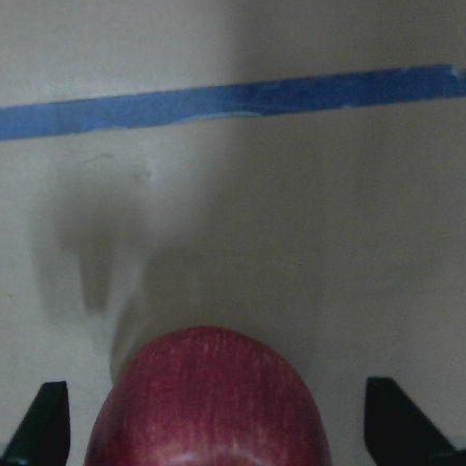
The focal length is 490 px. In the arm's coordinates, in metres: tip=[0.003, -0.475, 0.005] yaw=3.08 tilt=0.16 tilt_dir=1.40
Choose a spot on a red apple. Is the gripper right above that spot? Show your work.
Red apple: at (207, 397)
Spot straight below the gripper: (211, 361)
Error right in the picture ~ -0.004 m
Error up in the picture ~ 0.013 m (as if seen from straight overhead; perspective puts the point's pixel below the landing spot)
Picture right, in the arm's axes = (cos(yaw), sin(yaw)) = (cos(3.08), sin(3.08)) = (-0.998, 0.062)
Picture up, in the arm's axes = (-sin(yaw), cos(yaw)) = (-0.062, -0.998)
Move = error right * picture right + error up * picture up = -0.004 * (-0.998, 0.062) + 0.013 * (-0.062, -0.998) = (0.003, -0.013) m
Target = tip + move = (0.003, -0.475) + (0.003, -0.013) = (0.006, -0.488) m
Distance to move = sqrt(0.003**2 + (-0.013)**2) = 0.013 m
Lined up (within 0.02 m)? 0.013 < 0.02, so yes
